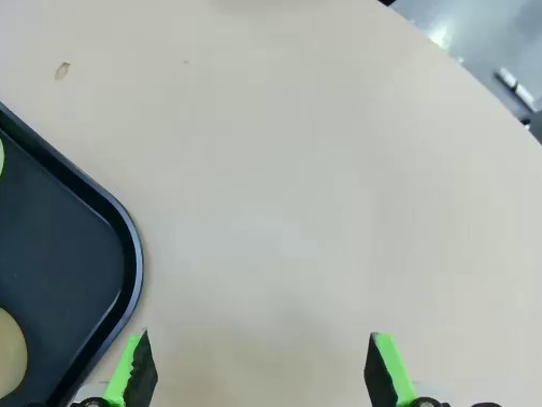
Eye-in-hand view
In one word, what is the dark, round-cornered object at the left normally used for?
Carrying

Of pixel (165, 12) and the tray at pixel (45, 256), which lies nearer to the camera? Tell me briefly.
Closer: the tray at pixel (45, 256)

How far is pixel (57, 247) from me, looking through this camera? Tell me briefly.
About 9.0 in from the camera.

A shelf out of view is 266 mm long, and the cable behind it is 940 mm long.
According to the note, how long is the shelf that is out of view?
266 mm

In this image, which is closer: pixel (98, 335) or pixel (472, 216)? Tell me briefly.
Pixel (98, 335) is closest.

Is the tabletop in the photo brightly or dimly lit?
The tabletop is brightly lit.

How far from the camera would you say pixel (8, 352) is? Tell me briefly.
Depth: 7.0 in.

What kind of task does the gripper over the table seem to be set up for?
Picking up or placing objects

